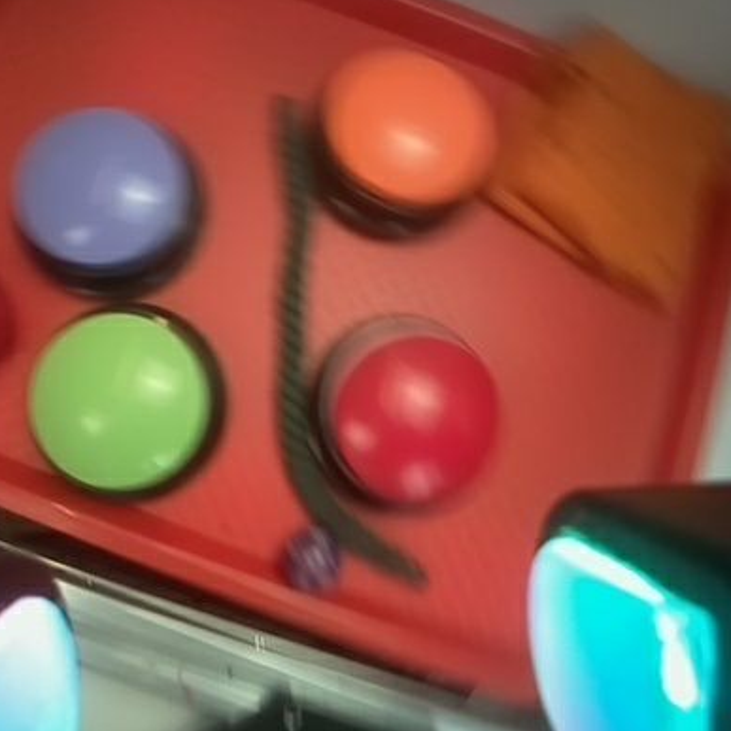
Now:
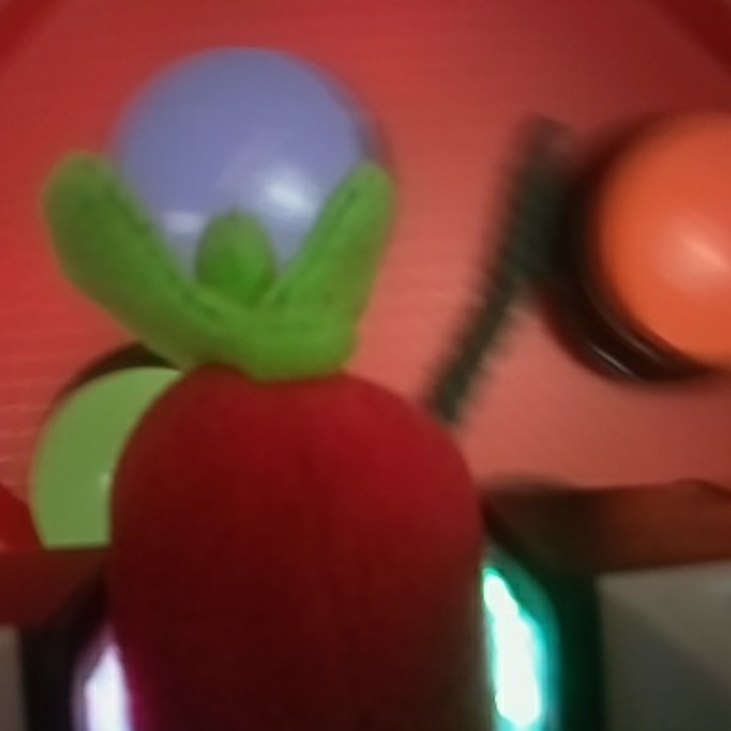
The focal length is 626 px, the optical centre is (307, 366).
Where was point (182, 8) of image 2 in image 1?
[28, 106]
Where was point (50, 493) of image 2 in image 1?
[46, 426]
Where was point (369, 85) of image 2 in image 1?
[167, 114]
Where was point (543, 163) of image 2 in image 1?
[295, 124]
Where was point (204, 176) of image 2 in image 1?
[79, 194]
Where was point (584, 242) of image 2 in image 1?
[332, 158]
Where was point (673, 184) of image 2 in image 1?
[367, 103]
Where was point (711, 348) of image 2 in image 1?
[429, 190]
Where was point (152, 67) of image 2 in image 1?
[21, 148]
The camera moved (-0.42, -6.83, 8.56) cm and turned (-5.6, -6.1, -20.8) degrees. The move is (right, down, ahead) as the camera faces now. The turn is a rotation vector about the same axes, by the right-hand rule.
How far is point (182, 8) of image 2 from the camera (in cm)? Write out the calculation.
Match in image 1: (28, 106)
Lens distortion: too large to triangulate
Depth by eye ≈ 19.9 cm
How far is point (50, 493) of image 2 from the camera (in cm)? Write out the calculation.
Match in image 1: (46, 426)
Lens distortion: small
Corrected for the turn = (46, 426) rotated by (5.6, 6.1, 20.8) degrees = (126, 283)
Parallax in y = 283 − 493 = -210 px
Pixels from centre = 283 − 366 = -83 px
Depth = (focal length × move down − pixels from centre × move ahead) / parallax = (626 × (-6.83) − (-83) × 8.56) / (-210) = (-4275.58 − (-710.48)) / (-210) = -3565.1 / (-210) = 17.0 cm
